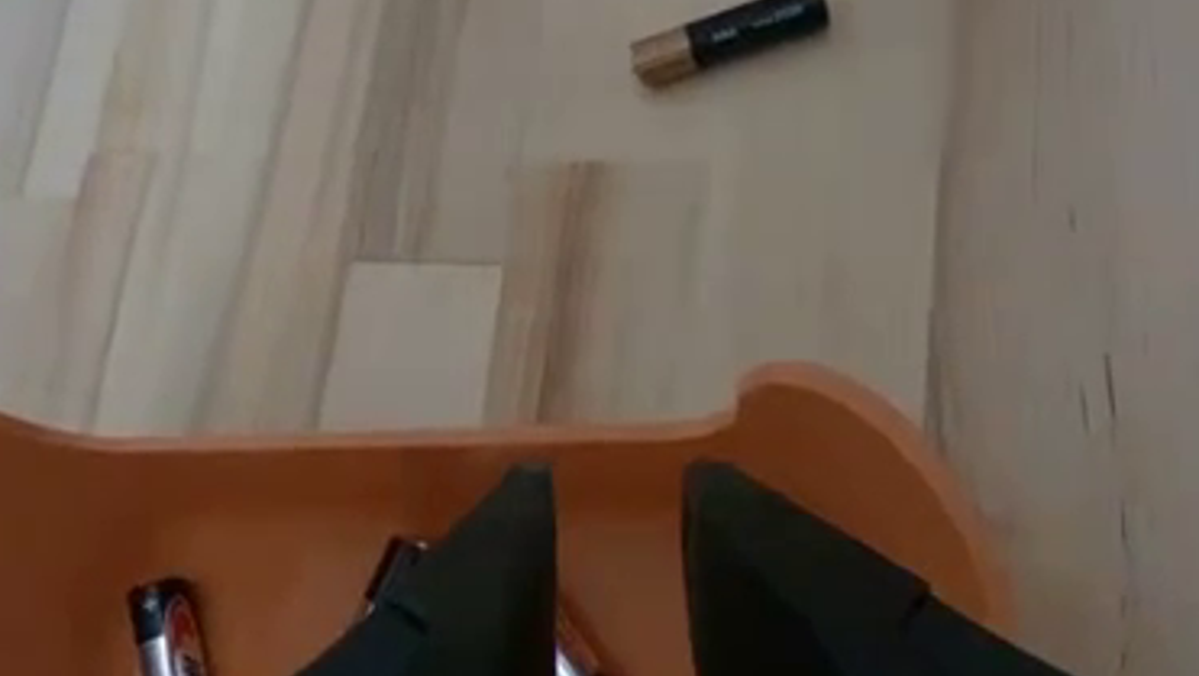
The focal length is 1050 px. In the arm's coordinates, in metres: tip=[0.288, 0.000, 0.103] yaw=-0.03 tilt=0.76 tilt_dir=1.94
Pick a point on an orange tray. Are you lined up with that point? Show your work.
Orange tray: pixel (1, 528)
Where the gripper would land if it went straight down: (752, 597)
Error right in the image ~ -0.146 m
Error up in the image ~ 0.015 m
Image right, in the arm's axes = (cos(yaw), sin(yaw)) = (cos(-0.03), sin(-0.03)) = (1.000, -0.030)
Image up, in the arm's axes = (-sin(yaw), cos(yaw)) = (0.030, 1.000)
Move = error right * image right + error up * image up = -0.146 * (1.000, -0.030) + 0.015 * (0.030, 1.000) = (-0.146, 0.019) m
Goal = tip + move = (0.288, 0.000) + (-0.146, 0.019) = (0.142, 0.019) m
Length of the move = sqrt((-0.146)**2 + 0.019**2) = 0.147 m
Lined up (within 0.02 m)? 0.147 >= 0.02, so no
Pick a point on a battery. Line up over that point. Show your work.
Battery: pixel (159, 599)
Where the gripper would land if it went straight down: (752, 597)
Error right in the image ~ -0.133 m
Error up in the image ~ 0.003 m
Image right, in the arm's axes = (cos(yaw), sin(yaw)) = (cos(-0.03), sin(-0.03)) = (1.000, -0.030)
Image up, in the arm's axes = (-sin(yaw), cos(yaw)) = (0.030, 1.000)
Move = error right * image right + error up * image up = -0.133 * (1.000, -0.030) + 0.003 * (0.030, 1.000) = (-0.133, 0.007) m
Goal = tip + move = (0.288, 0.000) + (-0.133, 0.007) = (0.155, 0.007) m
Length of the move = sqrt((-0.133)**2 + 0.007**2) = 0.133 m
Lined up to begin with (within 0.02 m)? 0.133 >= 0.02, so no
